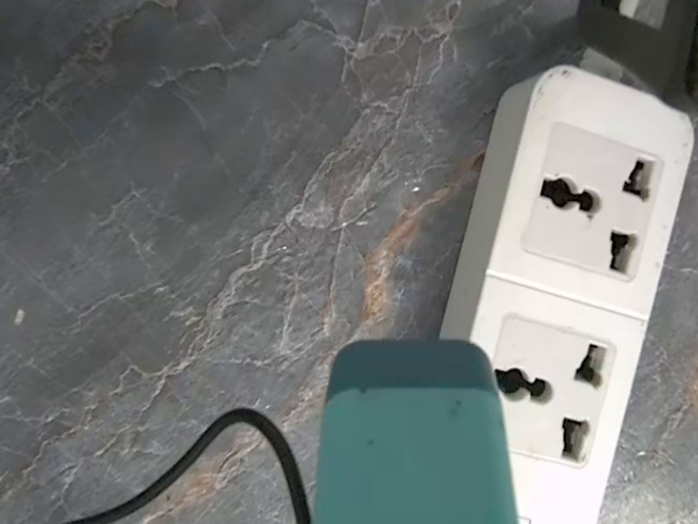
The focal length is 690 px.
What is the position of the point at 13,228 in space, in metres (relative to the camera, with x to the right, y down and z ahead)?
(-0.090, -0.009, 0.198)

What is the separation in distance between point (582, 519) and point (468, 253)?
0.075m

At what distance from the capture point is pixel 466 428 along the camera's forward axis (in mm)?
92

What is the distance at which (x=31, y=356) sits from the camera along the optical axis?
0.200 meters

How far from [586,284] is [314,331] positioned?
7.9 cm

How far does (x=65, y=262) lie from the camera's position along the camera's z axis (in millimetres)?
199

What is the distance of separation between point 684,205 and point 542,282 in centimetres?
6.9

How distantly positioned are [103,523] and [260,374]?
0.058 meters

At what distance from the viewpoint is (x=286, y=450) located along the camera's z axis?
0.202 m

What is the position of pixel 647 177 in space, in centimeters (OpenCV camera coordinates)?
(8.3, -2.2, 18.3)

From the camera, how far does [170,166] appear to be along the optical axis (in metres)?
0.200

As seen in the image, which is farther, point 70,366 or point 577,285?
point 70,366

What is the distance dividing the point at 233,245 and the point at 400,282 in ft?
0.164

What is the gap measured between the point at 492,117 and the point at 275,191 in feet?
0.226

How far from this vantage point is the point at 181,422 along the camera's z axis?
0.670ft

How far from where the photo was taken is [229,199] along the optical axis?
0.202 m

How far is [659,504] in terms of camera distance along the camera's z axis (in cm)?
21.6

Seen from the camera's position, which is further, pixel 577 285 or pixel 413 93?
pixel 413 93

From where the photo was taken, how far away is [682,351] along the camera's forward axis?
21.4 cm

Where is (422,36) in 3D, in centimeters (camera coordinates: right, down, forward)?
(2.3, -6.3, 20.3)

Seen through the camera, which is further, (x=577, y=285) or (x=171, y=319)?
(x=171, y=319)
